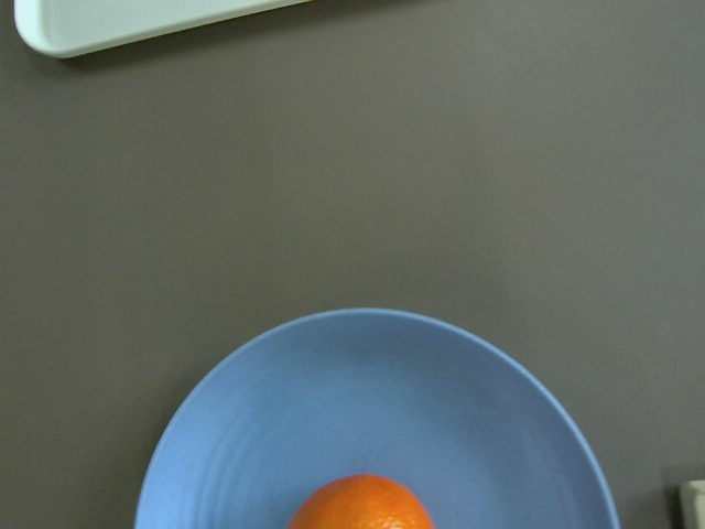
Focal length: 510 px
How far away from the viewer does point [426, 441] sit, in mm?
Point [426, 441] sits about 259 millimeters away.
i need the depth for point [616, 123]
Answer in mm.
270 millimeters.
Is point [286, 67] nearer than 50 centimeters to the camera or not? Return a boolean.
True
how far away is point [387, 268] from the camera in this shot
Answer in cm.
Somewhere near 27.8 centimeters.
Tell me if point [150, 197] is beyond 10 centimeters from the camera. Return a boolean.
True
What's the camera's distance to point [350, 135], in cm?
It's about 29.1 centimeters away.
